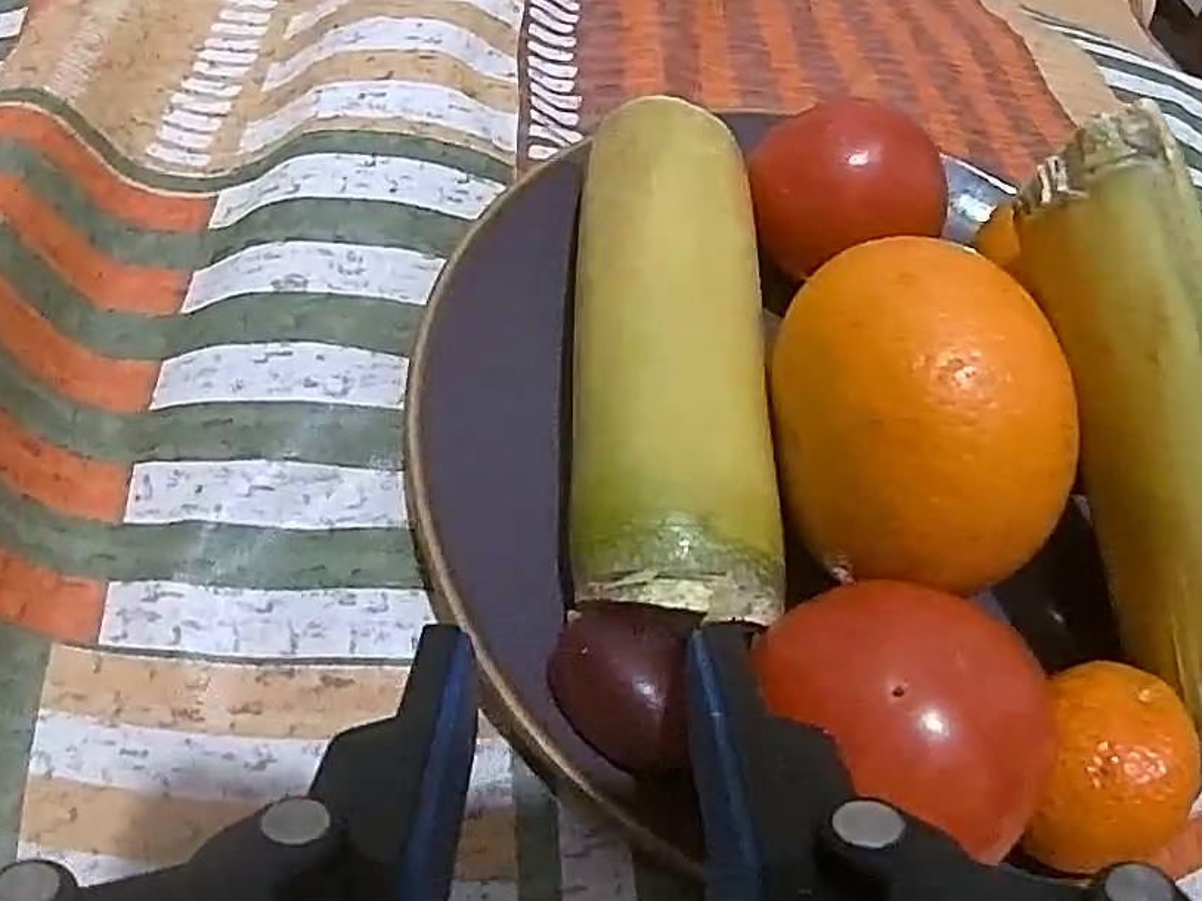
**Question:** If I put my fingers on the left side of the yellow corn cob at (671, 437), from the camera's view, are they between the yellow corn cob at (671, 437) and the tomato at (933, 697)?
**Answer:** No.

**Question:** Tap the yellow corn cob at (671, 437) on its left side, camera view. Does the yellow corn cob at (671, 437) end up closer or farther, relative to the tomato at (933, 697)?
**Answer:** Closer.

**Question:** Suppose the picture is drawn on a screen starting at its top row. Which shows up first, the yellow corn cob at (671, 437) or the tomato at (933, 697)?
**Answer:** The yellow corn cob.

